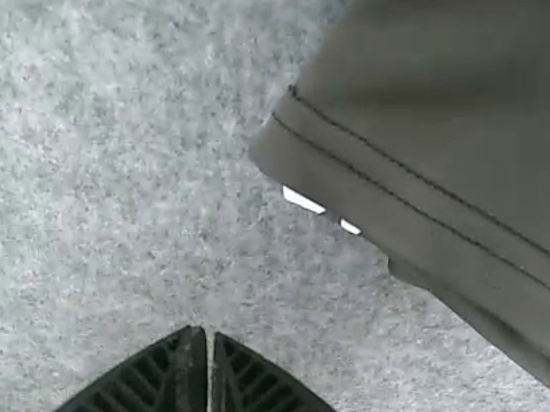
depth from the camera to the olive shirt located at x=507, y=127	14 cm
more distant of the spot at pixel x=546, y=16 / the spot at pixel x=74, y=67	the spot at pixel x=74, y=67
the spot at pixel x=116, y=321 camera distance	21 cm
